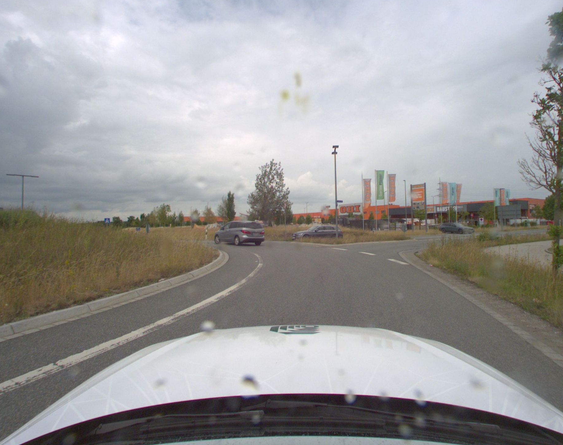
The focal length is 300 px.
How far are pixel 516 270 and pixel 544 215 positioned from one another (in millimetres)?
30561

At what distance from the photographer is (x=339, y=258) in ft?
39.8

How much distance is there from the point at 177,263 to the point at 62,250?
125 inches

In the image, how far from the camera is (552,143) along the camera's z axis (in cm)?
593

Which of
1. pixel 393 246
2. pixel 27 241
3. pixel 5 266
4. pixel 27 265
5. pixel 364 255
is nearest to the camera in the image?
pixel 5 266

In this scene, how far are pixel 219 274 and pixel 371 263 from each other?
5.29 meters

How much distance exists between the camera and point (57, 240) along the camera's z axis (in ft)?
29.5

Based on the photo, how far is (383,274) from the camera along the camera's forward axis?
831cm

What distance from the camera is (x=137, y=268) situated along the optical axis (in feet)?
26.3

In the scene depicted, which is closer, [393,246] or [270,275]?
[270,275]

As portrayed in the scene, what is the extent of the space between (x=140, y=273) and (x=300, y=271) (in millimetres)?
4343

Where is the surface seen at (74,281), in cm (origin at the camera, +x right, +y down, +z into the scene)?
(-393, 110, 585)

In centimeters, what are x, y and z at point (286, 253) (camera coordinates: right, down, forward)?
(25, 143, 1414)

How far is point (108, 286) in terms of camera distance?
20.2 feet

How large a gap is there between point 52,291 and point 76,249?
4092 mm

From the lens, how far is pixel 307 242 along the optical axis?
2151cm

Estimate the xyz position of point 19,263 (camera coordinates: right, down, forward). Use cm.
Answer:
(-622, 95, 733)

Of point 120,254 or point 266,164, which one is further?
point 266,164

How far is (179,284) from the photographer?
7.23 m

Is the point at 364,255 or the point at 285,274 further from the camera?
the point at 364,255

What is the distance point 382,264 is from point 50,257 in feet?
31.4

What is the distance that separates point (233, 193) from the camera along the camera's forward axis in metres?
51.7

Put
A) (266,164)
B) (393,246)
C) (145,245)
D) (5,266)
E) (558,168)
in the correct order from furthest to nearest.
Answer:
(266,164)
(393,246)
(145,245)
(5,266)
(558,168)
